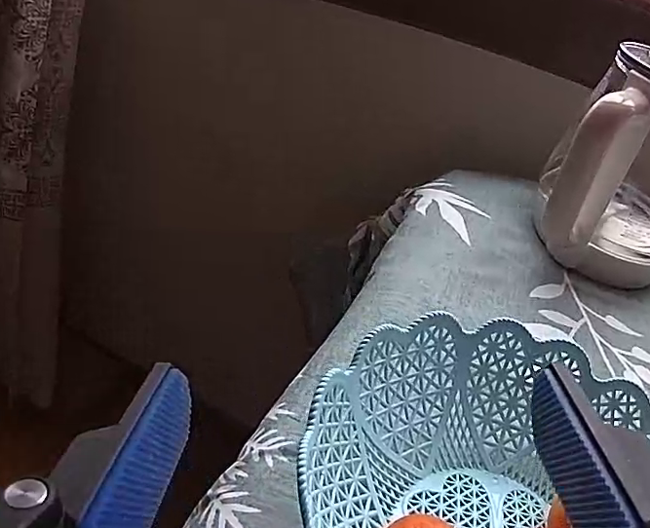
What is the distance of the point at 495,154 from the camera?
0.695 m

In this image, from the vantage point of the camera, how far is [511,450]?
0.295 m

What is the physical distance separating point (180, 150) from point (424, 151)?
361 mm

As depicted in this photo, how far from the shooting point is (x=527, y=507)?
0.897 feet

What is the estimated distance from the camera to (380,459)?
0.262 m

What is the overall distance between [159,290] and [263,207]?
0.904 ft

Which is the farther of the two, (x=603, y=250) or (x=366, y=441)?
(x=603, y=250)

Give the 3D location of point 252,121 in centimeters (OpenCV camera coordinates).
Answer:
(-9.9, -19.2, 79.3)

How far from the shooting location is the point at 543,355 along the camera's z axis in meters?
0.303

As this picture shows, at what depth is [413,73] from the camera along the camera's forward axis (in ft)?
2.258

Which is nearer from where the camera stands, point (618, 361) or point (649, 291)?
point (618, 361)

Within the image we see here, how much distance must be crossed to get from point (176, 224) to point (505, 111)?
1.711 feet

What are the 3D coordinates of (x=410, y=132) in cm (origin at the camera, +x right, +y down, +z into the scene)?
(10.5, -16.2, 72.2)

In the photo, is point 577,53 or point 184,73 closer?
point 577,53

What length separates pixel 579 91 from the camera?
0.626 meters

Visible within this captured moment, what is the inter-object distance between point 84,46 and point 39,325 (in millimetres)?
470

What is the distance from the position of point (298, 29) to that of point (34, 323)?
651 millimetres

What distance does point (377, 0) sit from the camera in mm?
666

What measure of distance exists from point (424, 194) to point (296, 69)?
290 millimetres

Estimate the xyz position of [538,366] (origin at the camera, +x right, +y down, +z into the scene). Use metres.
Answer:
(0.113, 0.056, 0.305)

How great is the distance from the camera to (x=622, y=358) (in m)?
0.388

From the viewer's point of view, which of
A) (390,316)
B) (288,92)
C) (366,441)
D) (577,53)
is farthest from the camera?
(288,92)

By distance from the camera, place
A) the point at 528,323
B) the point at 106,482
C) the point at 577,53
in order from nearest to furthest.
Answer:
the point at 106,482
the point at 528,323
the point at 577,53
